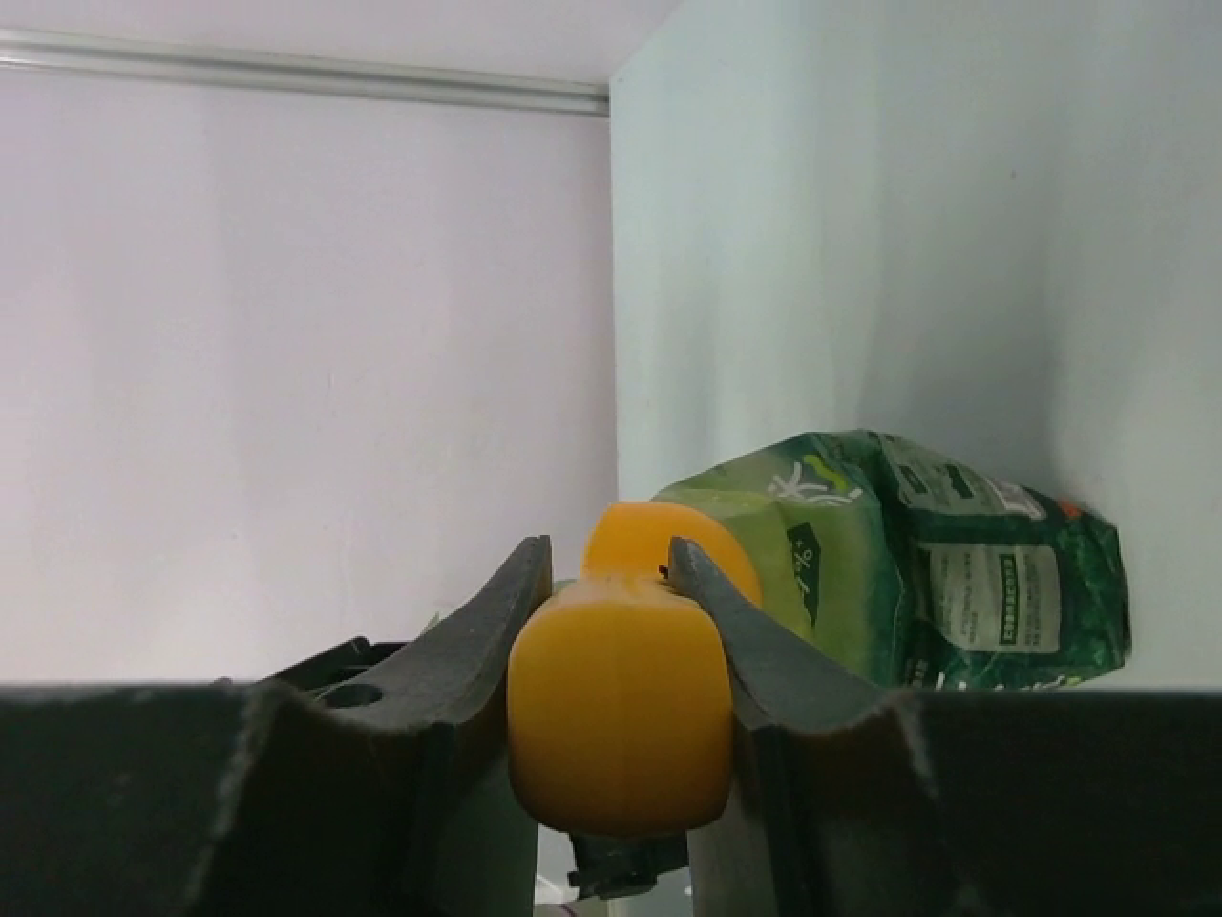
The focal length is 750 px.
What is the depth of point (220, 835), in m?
0.031
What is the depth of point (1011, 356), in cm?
36.2
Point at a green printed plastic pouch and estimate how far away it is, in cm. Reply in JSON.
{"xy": [927, 572], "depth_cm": 32.1}
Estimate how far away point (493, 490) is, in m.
0.941
